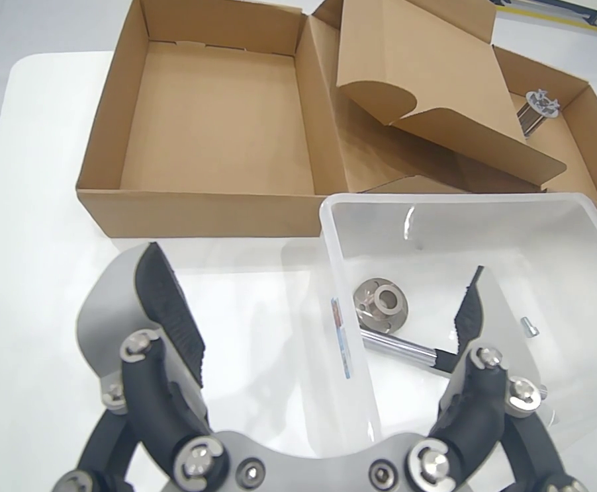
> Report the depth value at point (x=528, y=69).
About 0.528 m.
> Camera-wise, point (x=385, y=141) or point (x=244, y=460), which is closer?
Point (x=244, y=460) is nearer.
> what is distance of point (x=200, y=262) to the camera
About 0.309 m from the camera.
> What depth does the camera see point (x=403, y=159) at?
0.350 m, roughly.
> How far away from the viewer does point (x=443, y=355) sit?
Depth: 0.300 m.
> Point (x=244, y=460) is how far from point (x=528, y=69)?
Approximately 0.710 m.
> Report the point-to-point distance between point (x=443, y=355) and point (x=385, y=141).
They're about 0.233 m apart.
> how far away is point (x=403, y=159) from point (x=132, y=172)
Best guess: 0.296 m.
